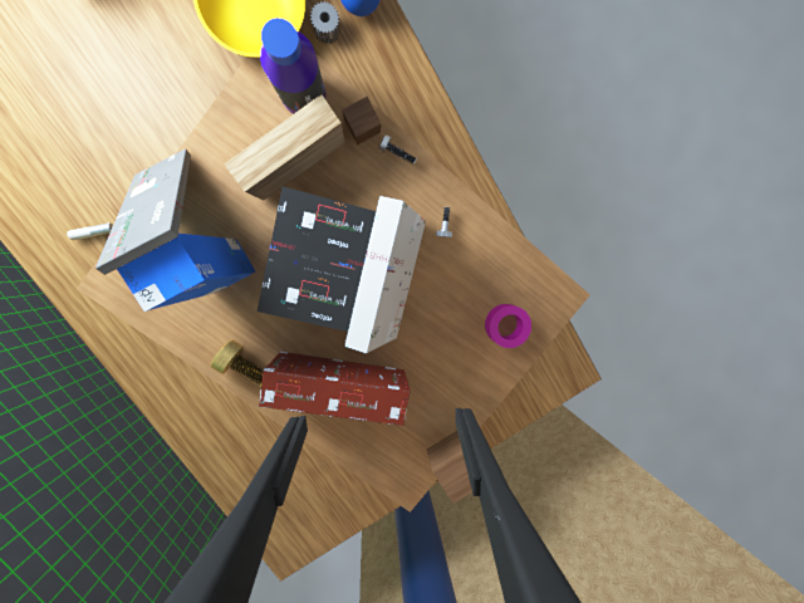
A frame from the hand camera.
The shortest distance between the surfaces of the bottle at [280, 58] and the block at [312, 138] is 0.4 inches.
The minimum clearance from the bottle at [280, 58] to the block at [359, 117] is 1.1 inches.
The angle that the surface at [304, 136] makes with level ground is 0°.
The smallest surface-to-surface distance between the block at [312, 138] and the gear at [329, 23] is 3.1 inches.
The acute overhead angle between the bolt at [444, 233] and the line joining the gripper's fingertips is 81°.
